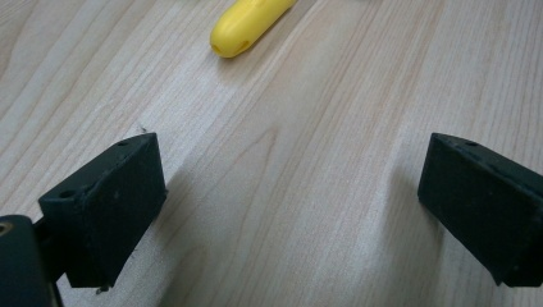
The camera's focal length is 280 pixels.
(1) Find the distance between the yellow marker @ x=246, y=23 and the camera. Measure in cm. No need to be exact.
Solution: 11 cm.
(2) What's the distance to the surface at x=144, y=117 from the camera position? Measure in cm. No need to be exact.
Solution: 11 cm.
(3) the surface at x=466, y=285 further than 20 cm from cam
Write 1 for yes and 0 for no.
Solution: 0
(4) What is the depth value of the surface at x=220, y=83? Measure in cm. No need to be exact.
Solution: 11 cm.
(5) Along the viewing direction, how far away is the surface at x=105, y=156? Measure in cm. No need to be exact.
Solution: 7 cm.
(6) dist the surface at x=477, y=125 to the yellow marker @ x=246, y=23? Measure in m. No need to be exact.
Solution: 0.10 m.
